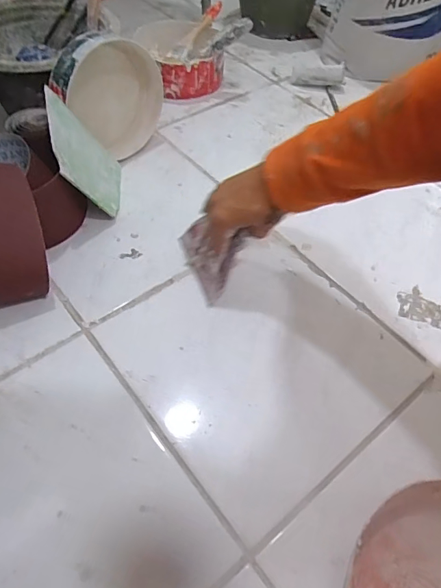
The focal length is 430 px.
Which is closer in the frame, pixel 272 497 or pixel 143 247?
pixel 272 497

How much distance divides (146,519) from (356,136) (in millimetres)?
399

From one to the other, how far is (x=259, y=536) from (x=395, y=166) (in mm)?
355

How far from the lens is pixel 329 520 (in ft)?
1.355

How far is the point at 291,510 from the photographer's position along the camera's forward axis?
41.8cm

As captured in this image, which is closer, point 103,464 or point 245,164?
point 103,464

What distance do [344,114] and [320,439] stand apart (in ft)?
1.074

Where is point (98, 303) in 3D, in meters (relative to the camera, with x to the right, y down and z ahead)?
(-0.154, 0.012, 0.549)

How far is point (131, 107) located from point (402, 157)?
496 mm

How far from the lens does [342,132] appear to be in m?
0.394

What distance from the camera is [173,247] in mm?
615

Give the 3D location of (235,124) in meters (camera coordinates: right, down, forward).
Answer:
(0.028, -0.309, 0.788)

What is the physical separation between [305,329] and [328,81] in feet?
1.876

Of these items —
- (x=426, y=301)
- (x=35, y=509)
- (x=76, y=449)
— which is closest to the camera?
(x=35, y=509)

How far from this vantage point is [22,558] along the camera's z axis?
1.237ft

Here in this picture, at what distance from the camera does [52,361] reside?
0.498 meters

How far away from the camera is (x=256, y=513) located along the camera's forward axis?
0.415 m

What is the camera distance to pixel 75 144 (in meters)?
0.584

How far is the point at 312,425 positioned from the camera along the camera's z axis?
47.0 centimetres

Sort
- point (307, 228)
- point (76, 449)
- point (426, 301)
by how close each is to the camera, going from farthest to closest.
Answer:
point (307, 228)
point (426, 301)
point (76, 449)

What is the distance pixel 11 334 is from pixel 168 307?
0.620 ft

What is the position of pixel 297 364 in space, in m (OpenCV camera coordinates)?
(0.091, 0.083, 0.509)

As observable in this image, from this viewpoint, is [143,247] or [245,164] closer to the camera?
[143,247]
